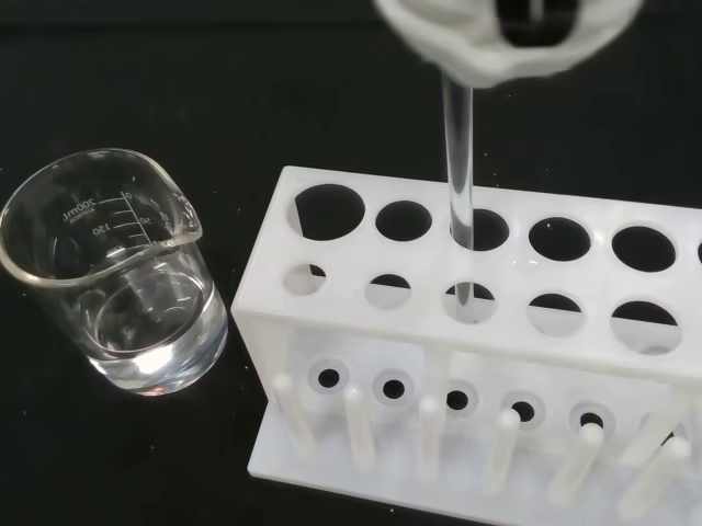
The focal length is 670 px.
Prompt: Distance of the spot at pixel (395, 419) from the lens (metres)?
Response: The depth is 0.298 metres.

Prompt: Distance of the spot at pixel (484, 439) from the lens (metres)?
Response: The depth is 0.291 metres.

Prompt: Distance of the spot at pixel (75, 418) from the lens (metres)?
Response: The depth is 0.314 metres.

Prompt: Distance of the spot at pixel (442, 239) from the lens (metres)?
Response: The depth is 0.248 metres.

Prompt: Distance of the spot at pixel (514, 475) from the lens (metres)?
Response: The depth is 0.281 metres.

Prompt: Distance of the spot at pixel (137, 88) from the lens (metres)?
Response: The depth is 0.449 metres.

